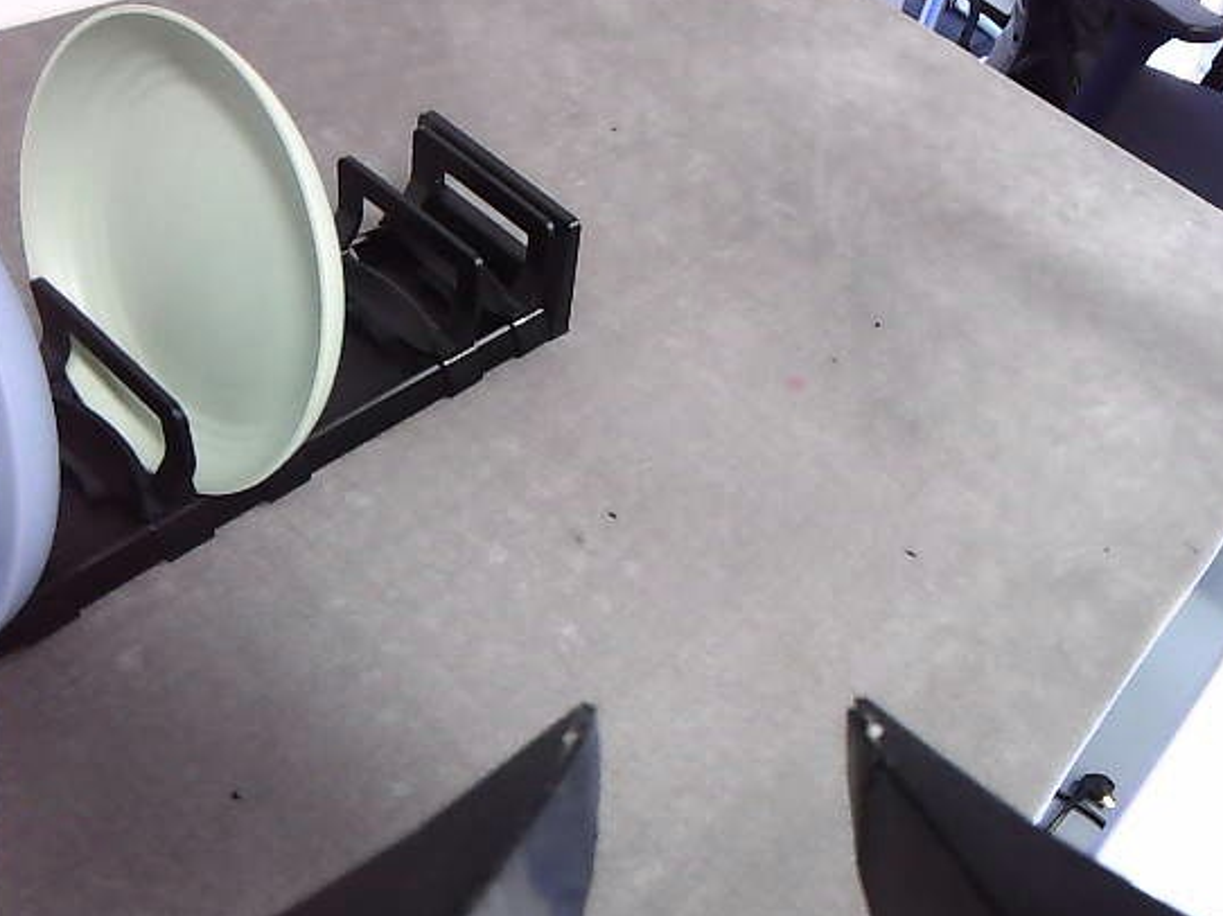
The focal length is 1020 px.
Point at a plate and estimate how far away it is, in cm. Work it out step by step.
Position in the image: (172, 190)
Endpoints: (54, 55), (322, 404)
Size in the image = sqrt((322 - 54)**2 + (404 - 55)**2) = 440 px
Actual size ~ 18.3 cm
Distance = focal length * actual size / size in the image = 1020 * 18.3 / 440 = 42.4 cm
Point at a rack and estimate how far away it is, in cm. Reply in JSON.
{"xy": [452, 292], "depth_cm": 56.8}
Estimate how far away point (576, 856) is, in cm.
11.5
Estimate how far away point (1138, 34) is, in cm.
130.0
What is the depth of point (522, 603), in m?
0.49
